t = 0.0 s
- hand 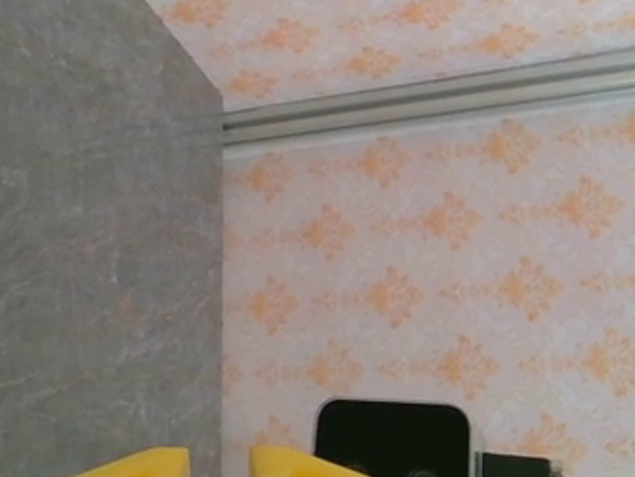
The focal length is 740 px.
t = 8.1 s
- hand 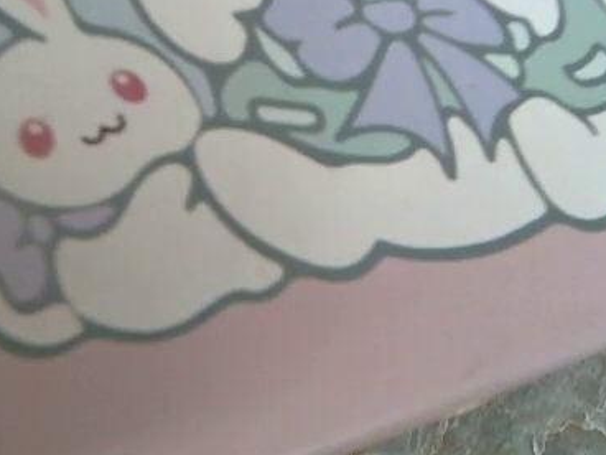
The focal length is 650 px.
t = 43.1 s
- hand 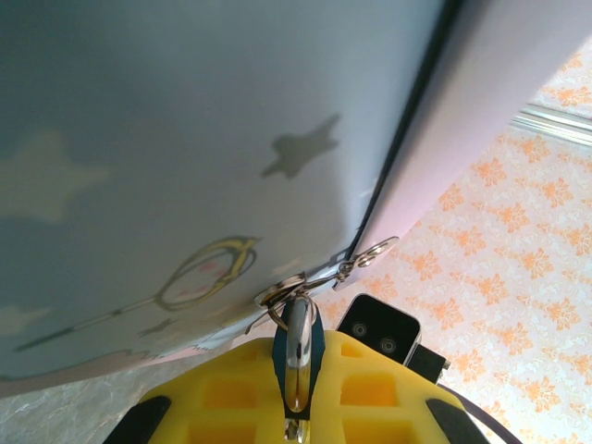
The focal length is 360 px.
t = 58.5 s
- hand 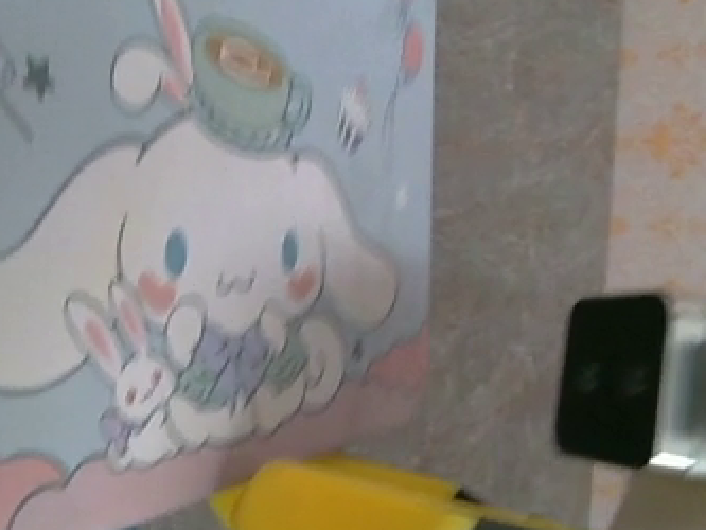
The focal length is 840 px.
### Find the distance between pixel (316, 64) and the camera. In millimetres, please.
172mm.

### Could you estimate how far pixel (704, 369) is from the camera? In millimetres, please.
194mm.

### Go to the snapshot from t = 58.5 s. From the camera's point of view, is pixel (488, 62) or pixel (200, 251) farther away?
Pixel (488, 62).

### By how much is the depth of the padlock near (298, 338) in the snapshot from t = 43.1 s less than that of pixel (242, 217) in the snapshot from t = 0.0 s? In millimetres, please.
737mm.

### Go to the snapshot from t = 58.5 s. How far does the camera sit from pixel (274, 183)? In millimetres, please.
162mm.

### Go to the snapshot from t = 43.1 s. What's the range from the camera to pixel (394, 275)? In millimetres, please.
683mm.

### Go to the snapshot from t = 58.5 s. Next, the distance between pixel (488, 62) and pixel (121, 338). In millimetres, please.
366mm.

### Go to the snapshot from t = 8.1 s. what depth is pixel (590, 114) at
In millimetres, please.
56mm.

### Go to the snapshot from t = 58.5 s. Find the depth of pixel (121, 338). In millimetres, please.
131mm.

